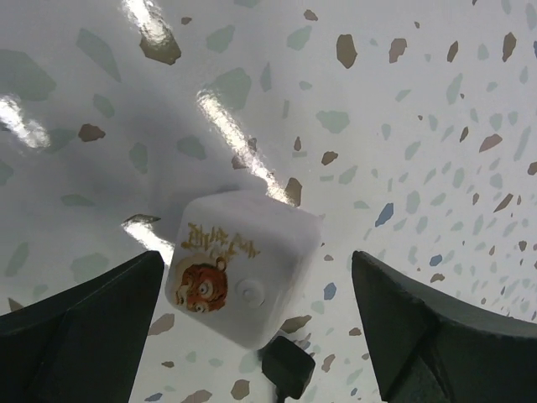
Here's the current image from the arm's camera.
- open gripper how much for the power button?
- It's about 11 millimetres across.
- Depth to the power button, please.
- The camera is 135 millimetres from the power button.
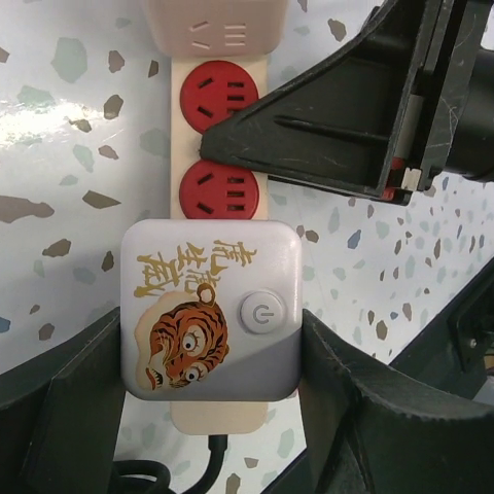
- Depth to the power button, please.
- The camera is 119 millimetres from the power button.
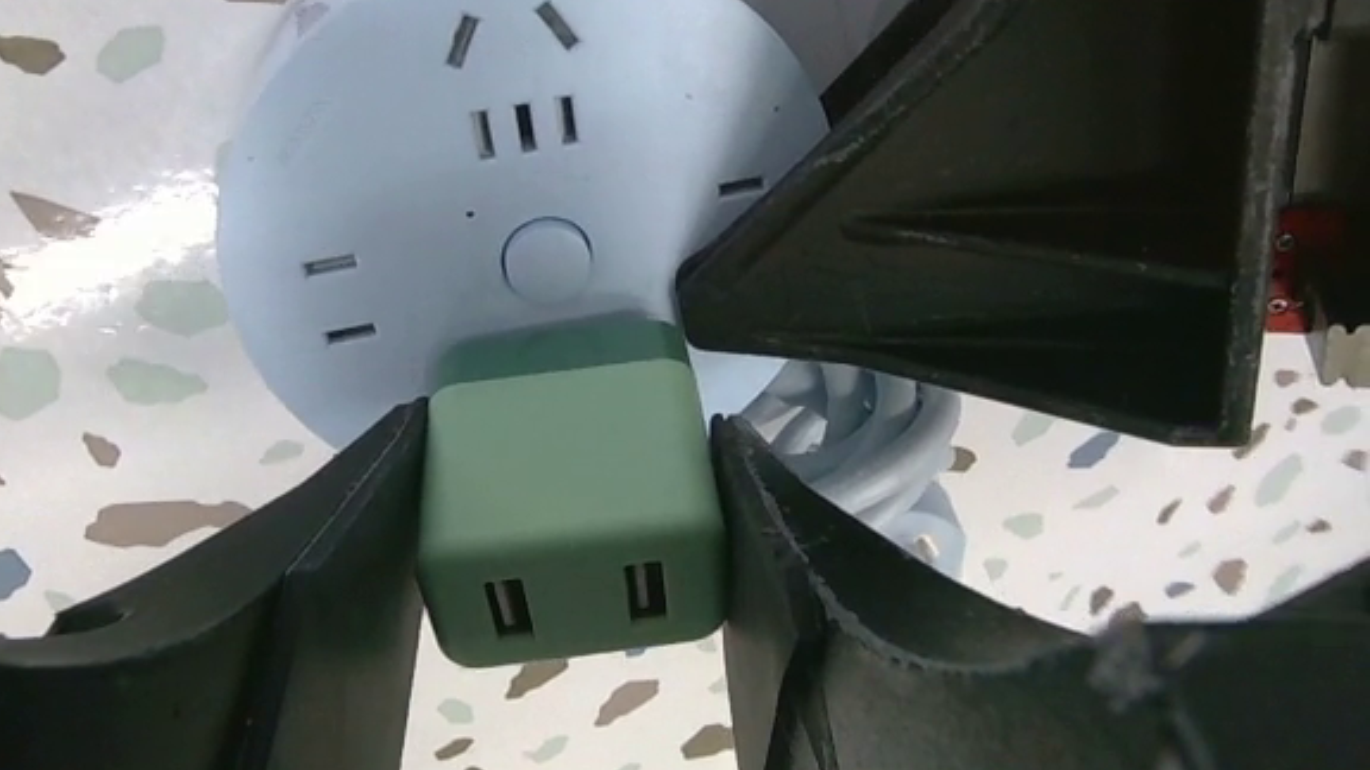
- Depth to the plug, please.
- The camera is 116 millimetres from the plug.
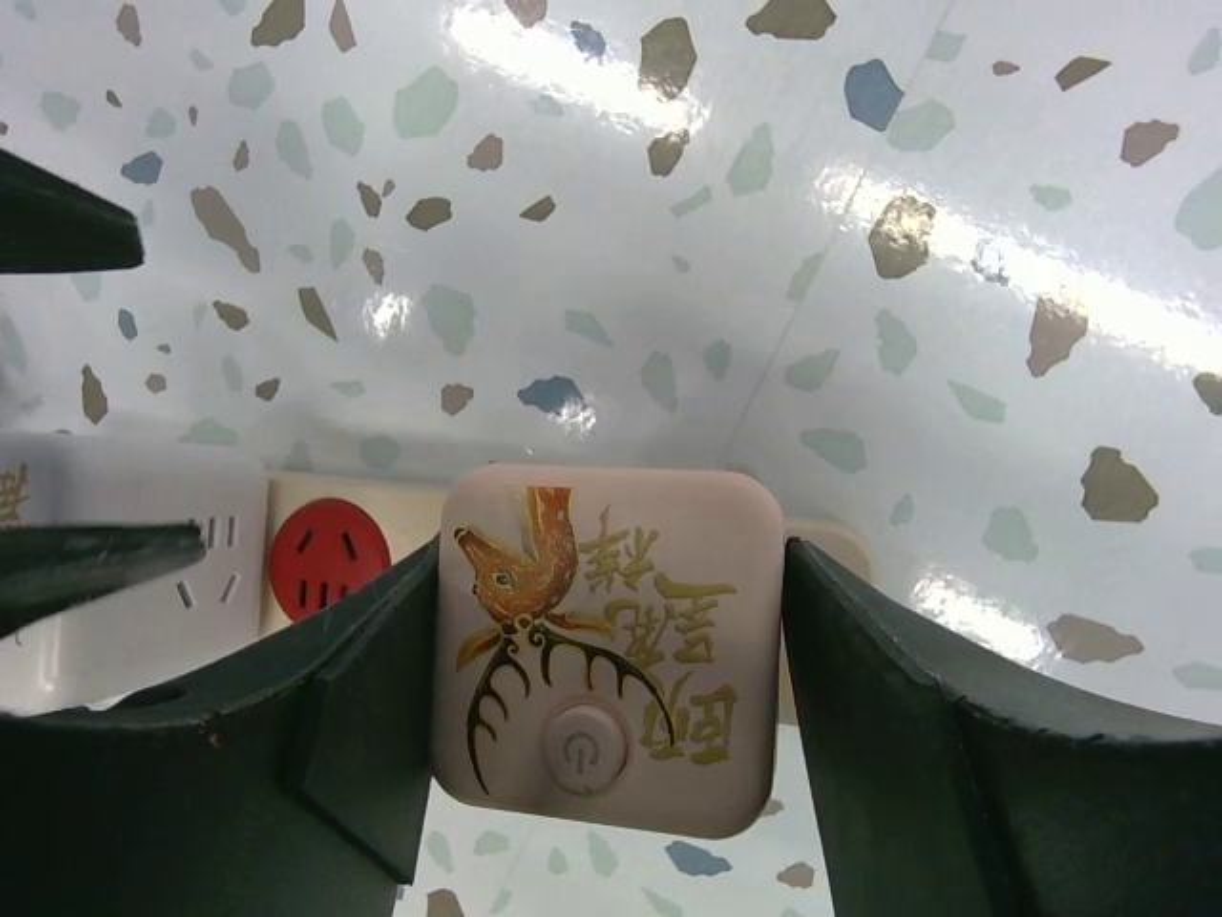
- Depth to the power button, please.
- The camera is 116 millimetres from the power button.
